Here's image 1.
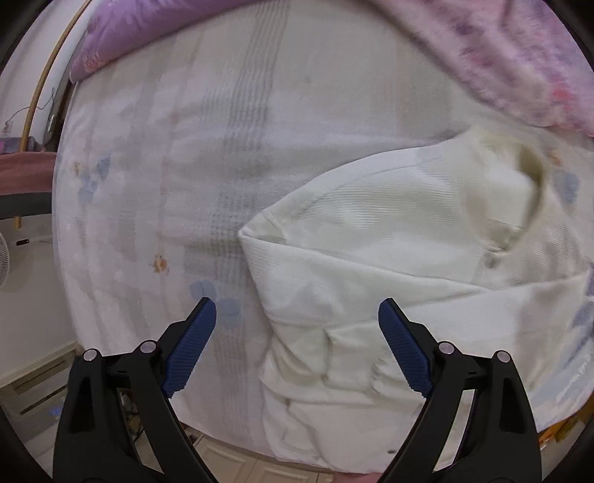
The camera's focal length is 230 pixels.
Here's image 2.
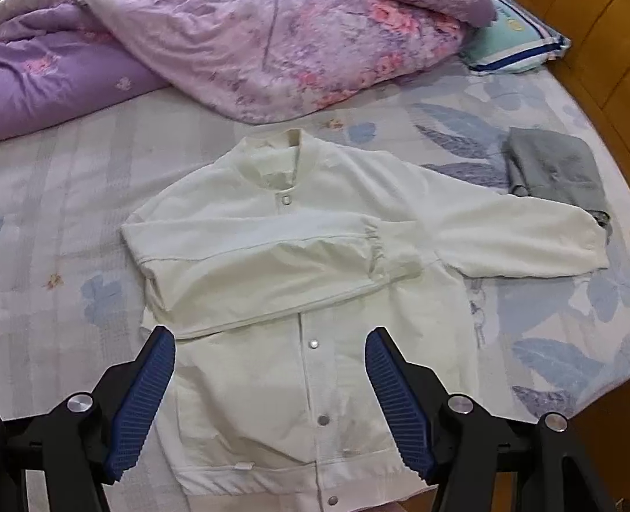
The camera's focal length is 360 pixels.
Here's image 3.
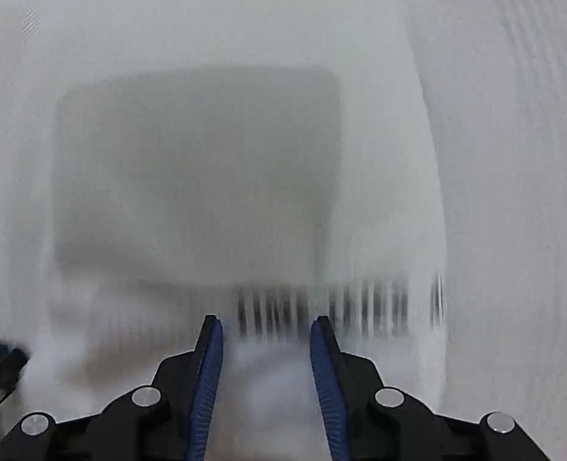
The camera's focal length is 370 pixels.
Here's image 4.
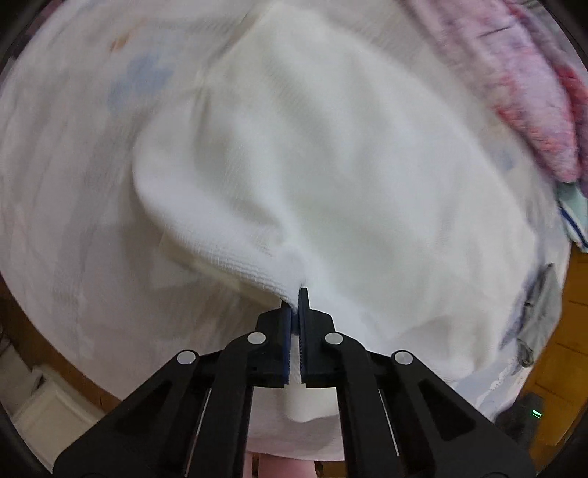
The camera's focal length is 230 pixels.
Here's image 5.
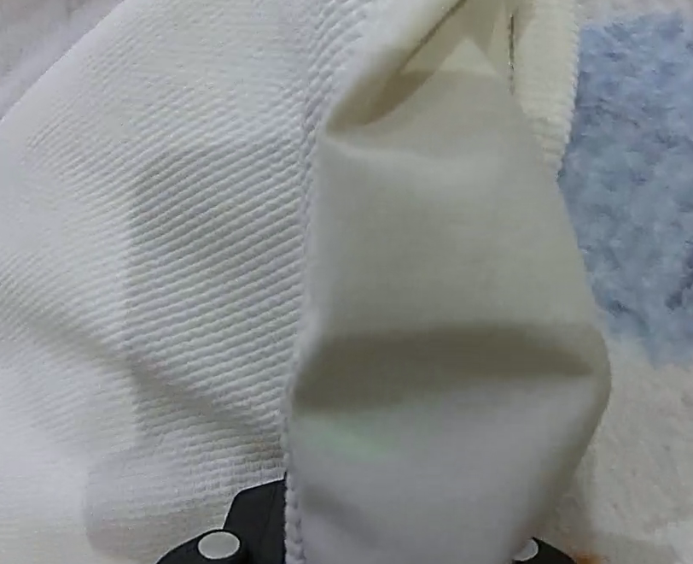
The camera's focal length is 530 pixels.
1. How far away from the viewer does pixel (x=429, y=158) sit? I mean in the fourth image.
8.2 inches
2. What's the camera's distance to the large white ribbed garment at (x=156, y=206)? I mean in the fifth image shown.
4.7 inches
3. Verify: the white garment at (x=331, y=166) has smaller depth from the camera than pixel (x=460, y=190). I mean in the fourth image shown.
Yes
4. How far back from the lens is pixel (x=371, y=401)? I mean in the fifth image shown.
2.6 inches
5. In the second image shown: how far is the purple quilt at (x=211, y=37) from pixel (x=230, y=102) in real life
6.7 inches
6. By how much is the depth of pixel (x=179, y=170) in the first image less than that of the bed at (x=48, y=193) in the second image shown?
13.0 inches
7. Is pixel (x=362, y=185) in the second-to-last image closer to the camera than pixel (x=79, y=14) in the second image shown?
Yes
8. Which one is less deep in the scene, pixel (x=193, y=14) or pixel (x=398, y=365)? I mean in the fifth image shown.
Pixel (x=398, y=365)
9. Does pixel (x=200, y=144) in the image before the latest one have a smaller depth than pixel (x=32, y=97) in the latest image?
No
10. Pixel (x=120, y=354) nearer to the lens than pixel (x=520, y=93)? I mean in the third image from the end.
No
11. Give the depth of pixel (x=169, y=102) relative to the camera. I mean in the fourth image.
6.6 inches
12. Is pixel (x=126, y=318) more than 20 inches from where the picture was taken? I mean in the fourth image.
No
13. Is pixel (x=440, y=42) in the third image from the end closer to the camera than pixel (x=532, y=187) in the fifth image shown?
No
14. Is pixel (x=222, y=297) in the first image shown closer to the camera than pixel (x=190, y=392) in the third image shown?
No
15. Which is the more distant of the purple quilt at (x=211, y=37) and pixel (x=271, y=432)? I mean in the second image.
The purple quilt at (x=211, y=37)
